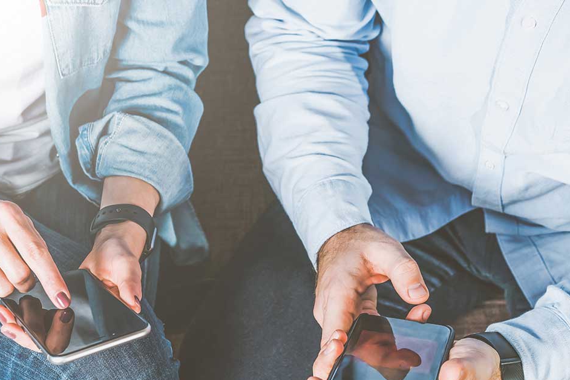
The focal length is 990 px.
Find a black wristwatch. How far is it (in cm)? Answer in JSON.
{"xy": [506, 375], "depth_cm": 87.0}
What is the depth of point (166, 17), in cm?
96.0
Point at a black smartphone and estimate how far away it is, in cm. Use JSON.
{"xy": [83, 323], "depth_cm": 83.7}
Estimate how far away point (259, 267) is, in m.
1.04
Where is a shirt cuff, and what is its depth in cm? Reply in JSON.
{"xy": [136, 156], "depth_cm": 98.1}
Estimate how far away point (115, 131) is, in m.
0.98
